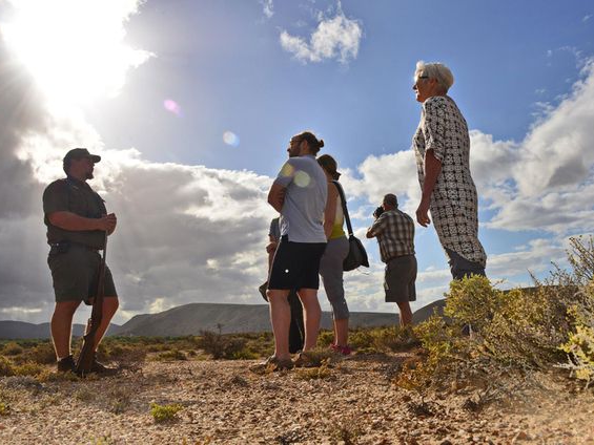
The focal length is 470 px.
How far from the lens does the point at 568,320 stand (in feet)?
8.80

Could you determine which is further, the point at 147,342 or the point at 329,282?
the point at 147,342

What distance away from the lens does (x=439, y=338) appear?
3.17 metres

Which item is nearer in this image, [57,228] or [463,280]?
[463,280]

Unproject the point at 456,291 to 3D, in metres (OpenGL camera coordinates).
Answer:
(1.09, -0.47, -3.13)

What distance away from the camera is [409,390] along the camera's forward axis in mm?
3014

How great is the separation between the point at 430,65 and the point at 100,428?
394 centimetres

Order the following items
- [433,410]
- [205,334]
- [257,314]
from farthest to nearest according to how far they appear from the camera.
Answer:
1. [257,314]
2. [205,334]
3. [433,410]

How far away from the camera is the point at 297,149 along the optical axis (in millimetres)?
5174

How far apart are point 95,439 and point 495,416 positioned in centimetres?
215

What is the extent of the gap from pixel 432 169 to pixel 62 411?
11.2ft

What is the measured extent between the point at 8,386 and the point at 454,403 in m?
4.07

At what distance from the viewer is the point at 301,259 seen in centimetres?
468

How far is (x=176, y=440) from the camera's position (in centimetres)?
261

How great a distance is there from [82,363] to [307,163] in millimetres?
3238

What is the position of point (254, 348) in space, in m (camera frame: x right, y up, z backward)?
(-0.95, -2.92, -10.91)

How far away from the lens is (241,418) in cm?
298

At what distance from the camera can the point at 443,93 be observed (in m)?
4.32

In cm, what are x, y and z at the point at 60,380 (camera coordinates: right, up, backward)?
(-239, -160, -494)

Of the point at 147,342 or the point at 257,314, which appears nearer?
the point at 147,342

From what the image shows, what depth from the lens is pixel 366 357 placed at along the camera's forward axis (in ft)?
17.4

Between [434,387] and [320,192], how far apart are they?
246 centimetres

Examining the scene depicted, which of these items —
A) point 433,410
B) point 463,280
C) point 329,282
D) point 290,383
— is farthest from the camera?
point 329,282
